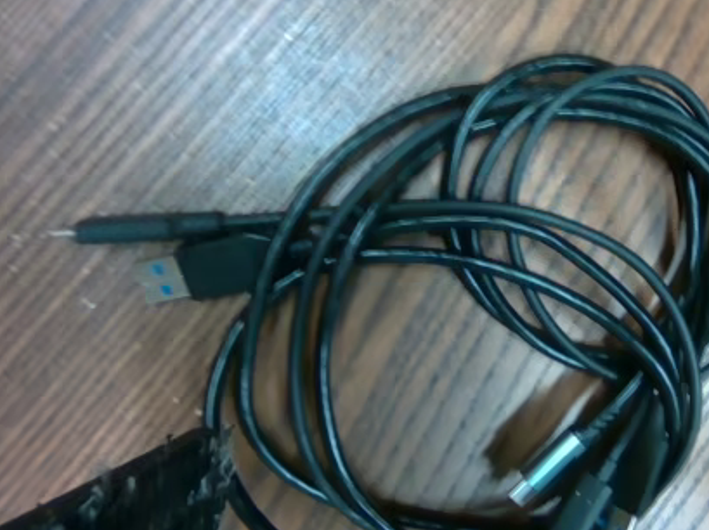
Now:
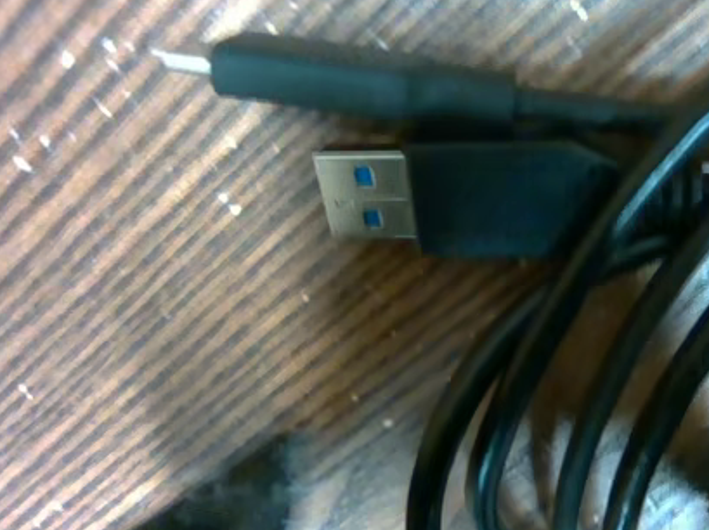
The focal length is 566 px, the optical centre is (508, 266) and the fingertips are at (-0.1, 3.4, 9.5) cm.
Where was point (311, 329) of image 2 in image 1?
[143, 365]
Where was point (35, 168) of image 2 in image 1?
out of view
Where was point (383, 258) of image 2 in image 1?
[179, 314]
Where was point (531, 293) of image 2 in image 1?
[250, 308]
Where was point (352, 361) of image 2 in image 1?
[170, 378]
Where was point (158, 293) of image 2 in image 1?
[48, 364]
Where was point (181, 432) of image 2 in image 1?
[64, 454]
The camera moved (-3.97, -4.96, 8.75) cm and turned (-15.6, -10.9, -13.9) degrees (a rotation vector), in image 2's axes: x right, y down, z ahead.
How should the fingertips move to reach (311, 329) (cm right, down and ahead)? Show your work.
Same point in image 1: (143, 365)
Lens distortion: small
Without the rotation = (143, 365) rotated by (15.6, 10.9, 13.9) degrees = (284, 138)
Disparity in y = 138 − 329 = -191 px
Pixels from centre = 138 − 266 = -128 px
Depth = (focal length × move down − pixels from centre × move ahead) / disparity = (566 × (-4.96) − (-128) × 8.75) / (-191) = (-2807.36 − (-1120)) / (-191) = -1687.36 / (-191) = 8.8 cm
Right of the camera = (x − centre x) × depth / focal length = (311 − 508) × 8.8 / 566 = -3.1 cm
Down from the camera = (y − centre y) × depth / focal length = (329 − 266) × 8.8 / 566 = 1.0 cm
Offset = (right, down, depth) − fingertips = (-3.1, 1.0, 8.8) − (-0.1, 3.4, 9.5) = (-3.0, -2.4, -0.7) cm
Would the fingertips close on that exact spot? no
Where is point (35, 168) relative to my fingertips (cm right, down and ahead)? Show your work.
Same point in image 1: out of view, so can't triangulate
Depth by eye ≈ 7.9 cm
Right of the camera = (x − centre x) × depth / focal length = (35 − 508) × 7.9 / 566 = -6.6 cm
Down from the camera = (y − centre y) × depth / focal length = (168 − 266) × 7.9 / 566 = -1.4 cm
Offset = (right, down, depth) − fingertips = (-6.6, -1.4, 7.9) − (-0.1, 3.4, 9.5) = (-6.5, -4.8, -1.6) cm
Would the fingertips close on that exact spot? no
